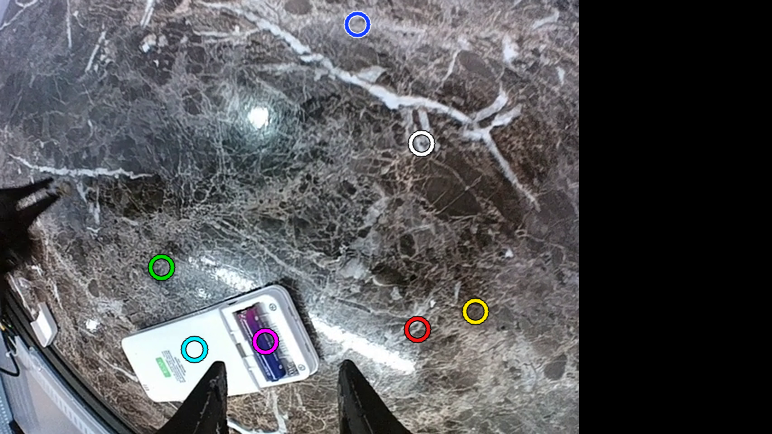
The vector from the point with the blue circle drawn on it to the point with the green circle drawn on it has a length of 0.186 meters.
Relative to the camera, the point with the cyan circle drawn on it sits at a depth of 0.167 meters.
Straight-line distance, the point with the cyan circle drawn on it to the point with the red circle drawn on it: 0.124 meters.
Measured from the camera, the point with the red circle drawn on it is 0.138 meters away.
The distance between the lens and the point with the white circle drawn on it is 0.131 meters.
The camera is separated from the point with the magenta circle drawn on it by 0.154 meters.
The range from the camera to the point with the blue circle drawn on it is 0.135 meters.
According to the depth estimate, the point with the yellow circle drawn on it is 0.127 meters from the camera.
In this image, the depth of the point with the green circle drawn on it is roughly 0.192 meters.
